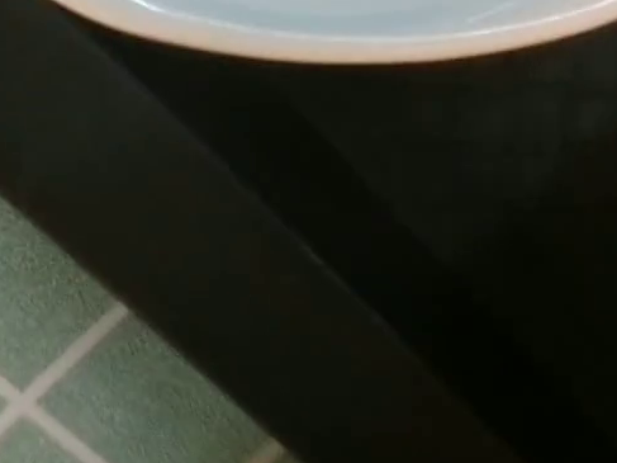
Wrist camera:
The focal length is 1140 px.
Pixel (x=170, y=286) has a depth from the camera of 166mm.
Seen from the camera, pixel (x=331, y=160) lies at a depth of 183mm.
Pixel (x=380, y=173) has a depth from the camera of 187mm.
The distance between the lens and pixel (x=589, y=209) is 196mm.
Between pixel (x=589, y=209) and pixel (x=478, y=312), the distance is 26mm.
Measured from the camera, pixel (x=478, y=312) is 196mm away.
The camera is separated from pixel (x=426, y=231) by 191mm.
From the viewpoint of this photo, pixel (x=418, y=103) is 185mm away.
